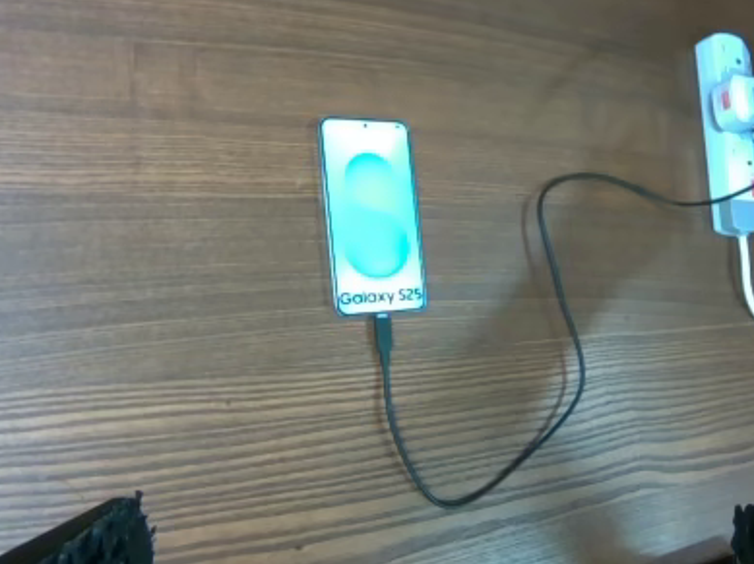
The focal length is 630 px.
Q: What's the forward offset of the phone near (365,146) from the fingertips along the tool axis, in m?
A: 0.404 meters
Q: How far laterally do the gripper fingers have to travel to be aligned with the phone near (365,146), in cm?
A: left by 6.7 centimeters
